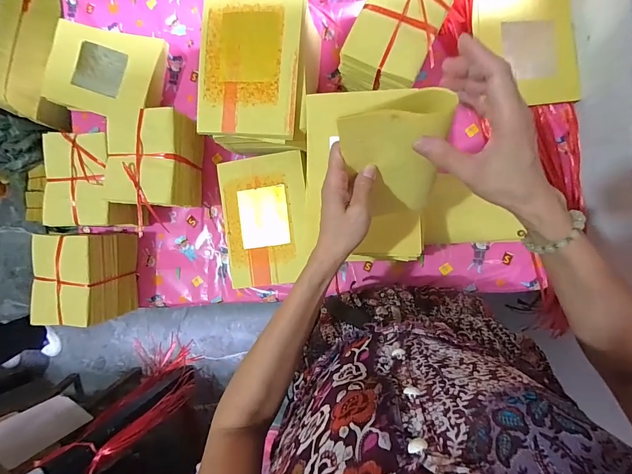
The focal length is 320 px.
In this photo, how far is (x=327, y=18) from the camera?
630mm

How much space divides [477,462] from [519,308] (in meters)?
0.68

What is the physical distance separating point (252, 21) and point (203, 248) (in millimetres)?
420

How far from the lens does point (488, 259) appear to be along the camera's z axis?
0.59 meters

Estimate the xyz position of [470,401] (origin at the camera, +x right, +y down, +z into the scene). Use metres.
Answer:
(0.108, 0.115, 0.226)

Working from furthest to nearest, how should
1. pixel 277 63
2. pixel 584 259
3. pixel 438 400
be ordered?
pixel 277 63
pixel 584 259
pixel 438 400

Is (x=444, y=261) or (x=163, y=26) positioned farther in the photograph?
(x=163, y=26)

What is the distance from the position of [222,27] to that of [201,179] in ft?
0.91

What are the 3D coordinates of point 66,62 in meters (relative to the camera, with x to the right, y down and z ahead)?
(-0.478, -0.334, 0.621)

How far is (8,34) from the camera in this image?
894 millimetres

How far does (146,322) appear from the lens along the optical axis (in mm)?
1501

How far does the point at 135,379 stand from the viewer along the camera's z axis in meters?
1.44

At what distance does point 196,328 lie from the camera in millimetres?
1488

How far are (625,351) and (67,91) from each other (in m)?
0.93

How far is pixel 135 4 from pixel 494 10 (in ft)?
2.35

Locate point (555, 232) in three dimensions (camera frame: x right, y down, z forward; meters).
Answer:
(0.213, -0.004, 0.289)

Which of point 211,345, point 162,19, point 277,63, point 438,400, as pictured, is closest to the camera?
point 438,400

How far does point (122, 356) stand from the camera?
1524 mm

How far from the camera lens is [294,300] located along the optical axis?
1.160 ft

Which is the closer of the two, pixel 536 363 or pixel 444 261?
pixel 536 363

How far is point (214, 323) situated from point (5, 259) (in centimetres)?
107.2

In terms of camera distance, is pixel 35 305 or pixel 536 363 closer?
pixel 536 363

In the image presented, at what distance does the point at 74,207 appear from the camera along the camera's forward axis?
0.57m
